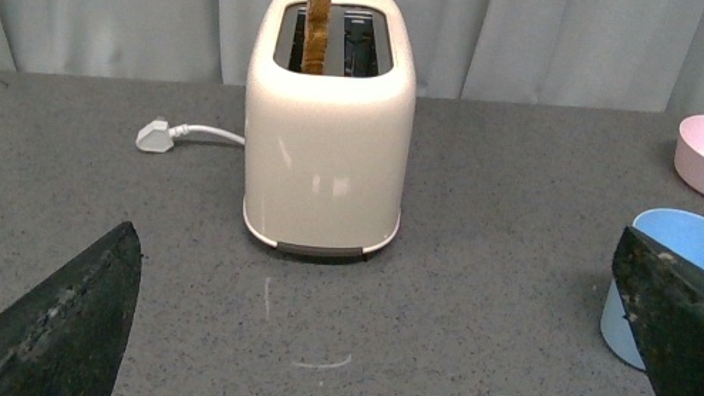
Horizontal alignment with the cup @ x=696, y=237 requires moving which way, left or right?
Right.
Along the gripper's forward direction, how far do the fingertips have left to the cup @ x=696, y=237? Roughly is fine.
24 cm.
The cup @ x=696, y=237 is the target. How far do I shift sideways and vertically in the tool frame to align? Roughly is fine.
26 cm to the right, 20 cm down.
